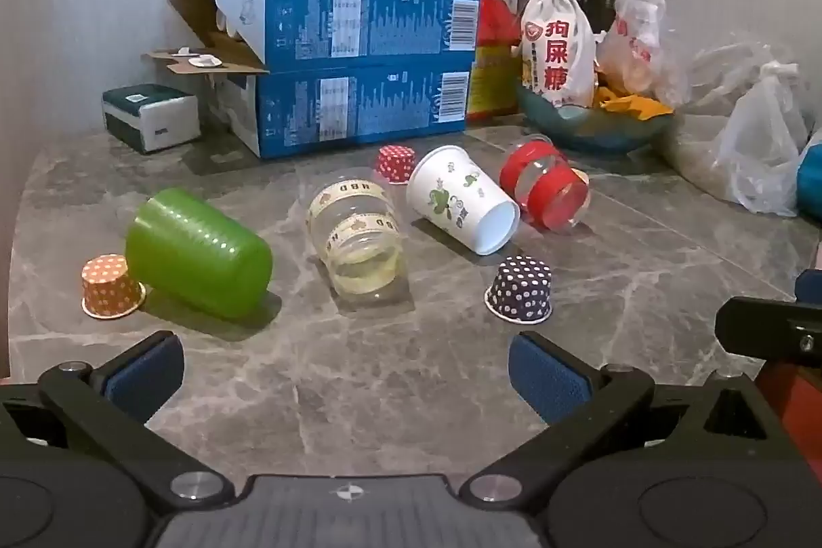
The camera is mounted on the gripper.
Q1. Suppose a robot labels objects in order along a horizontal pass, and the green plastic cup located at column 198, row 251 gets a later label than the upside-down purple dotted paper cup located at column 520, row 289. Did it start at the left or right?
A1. right

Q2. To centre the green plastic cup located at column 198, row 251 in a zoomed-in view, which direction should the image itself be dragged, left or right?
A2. right

